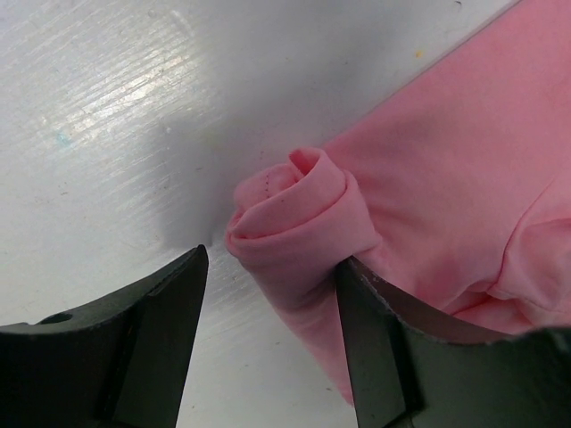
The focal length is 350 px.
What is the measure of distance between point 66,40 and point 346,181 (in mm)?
116

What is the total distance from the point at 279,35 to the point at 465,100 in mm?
83

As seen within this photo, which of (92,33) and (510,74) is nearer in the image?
(92,33)

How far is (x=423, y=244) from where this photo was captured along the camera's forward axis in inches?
6.68

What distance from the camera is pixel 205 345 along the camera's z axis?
18.6 centimetres

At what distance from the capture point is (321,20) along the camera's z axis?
13.0 cm

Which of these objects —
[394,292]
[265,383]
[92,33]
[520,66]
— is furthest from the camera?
[265,383]

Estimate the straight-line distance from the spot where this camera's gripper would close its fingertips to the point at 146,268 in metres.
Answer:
0.060

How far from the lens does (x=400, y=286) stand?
17.2 centimetres

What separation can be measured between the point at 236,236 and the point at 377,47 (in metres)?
0.093

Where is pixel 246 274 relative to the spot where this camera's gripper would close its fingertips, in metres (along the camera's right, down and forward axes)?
(-0.012, 0.011, 0.022)

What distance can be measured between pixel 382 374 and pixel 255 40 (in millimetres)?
119

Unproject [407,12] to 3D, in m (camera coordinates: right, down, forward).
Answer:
(0.047, -0.078, 0.133)

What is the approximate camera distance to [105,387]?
0.069m

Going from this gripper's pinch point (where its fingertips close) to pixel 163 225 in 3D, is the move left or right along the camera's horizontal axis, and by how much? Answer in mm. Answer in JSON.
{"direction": "left", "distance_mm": 47}

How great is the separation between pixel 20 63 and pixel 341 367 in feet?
0.615

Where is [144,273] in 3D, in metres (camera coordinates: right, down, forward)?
(-0.066, 0.027, 0.163)

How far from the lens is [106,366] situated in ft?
0.225

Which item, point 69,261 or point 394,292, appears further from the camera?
point 69,261

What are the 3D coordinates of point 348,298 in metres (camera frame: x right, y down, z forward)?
(0.023, 0.029, 0.124)

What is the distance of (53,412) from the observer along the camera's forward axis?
58 mm

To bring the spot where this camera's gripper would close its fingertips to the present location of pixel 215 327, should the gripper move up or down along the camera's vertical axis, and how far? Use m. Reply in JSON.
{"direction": "down", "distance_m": 0.040}

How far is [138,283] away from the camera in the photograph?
0.103 meters

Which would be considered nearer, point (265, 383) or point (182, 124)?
point (182, 124)

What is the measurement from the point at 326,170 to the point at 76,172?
0.100 m

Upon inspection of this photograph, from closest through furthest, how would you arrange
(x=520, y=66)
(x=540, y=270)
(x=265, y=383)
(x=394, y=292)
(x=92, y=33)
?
(x=394, y=292) < (x=92, y=33) < (x=520, y=66) < (x=540, y=270) < (x=265, y=383)

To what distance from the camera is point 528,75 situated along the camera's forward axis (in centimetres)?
14.7
